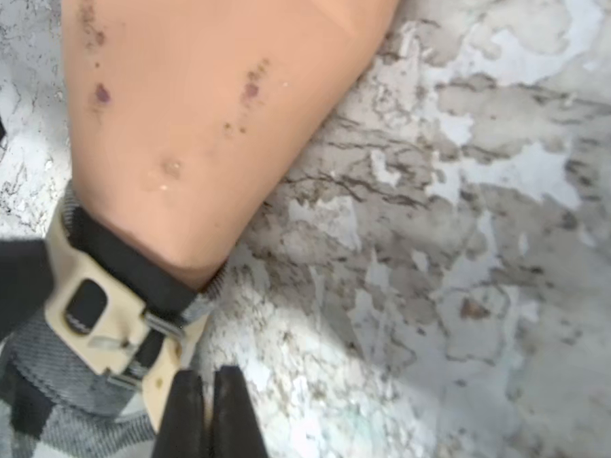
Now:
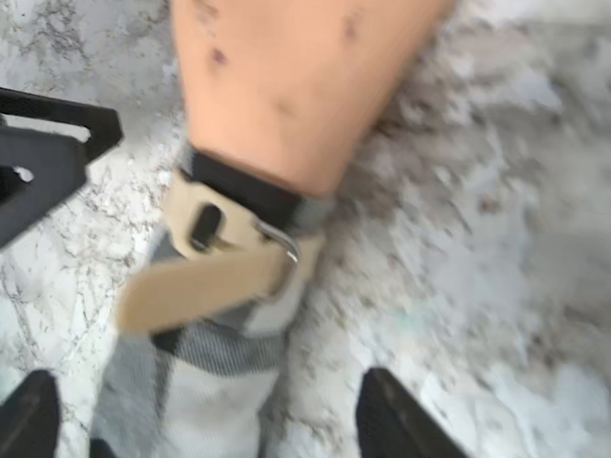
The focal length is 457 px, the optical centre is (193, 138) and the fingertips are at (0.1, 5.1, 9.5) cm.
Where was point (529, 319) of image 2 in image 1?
[511, 456]
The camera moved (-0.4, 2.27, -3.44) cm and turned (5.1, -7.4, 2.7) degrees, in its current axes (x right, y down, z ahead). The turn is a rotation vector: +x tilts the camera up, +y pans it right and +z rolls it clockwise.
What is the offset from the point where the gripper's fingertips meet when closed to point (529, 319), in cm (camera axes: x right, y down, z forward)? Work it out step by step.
Match in image 1: (511, 456)
Lens distortion: small
Without the rotation = (511, 456) rotated by (-5.1, 7.4, -2.7) degrees = (657, 543)
Shift in y = 543 - 319 = 224 px
Pixels from centre = 543 - 138 = 405 px
Depth = (focal length * move down - pixels from centre * move ahead) / shift = (457 * 2.27 - 405 * (-3.44)) / 224 = (1037.39 - (-1393.2)) / 224 = 2430.59 / 224 = 10.9 cm
Right of the camera ≈ 8.0 cm
Down from the camera ≈ 4.0 cm
From the fingertips = (right, down, depth) - fingertips = (8.0, 4.0, 10.9) - (0.1, 5.1, 9.5) = (7.9, -1.1, 1.4) cm
Between the fingers? no
